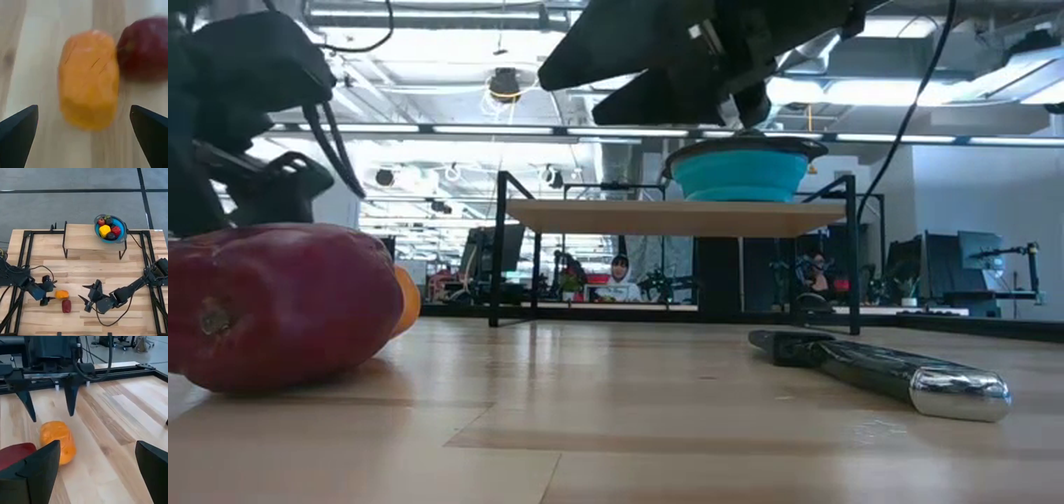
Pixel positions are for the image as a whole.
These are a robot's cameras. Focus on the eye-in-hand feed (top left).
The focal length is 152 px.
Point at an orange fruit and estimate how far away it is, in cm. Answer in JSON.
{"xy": [88, 79], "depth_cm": 11.9}
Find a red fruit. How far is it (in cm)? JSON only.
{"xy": [161, 46], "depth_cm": 12.7}
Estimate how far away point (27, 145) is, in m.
0.09
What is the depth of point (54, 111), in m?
0.16
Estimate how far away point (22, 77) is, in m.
0.17
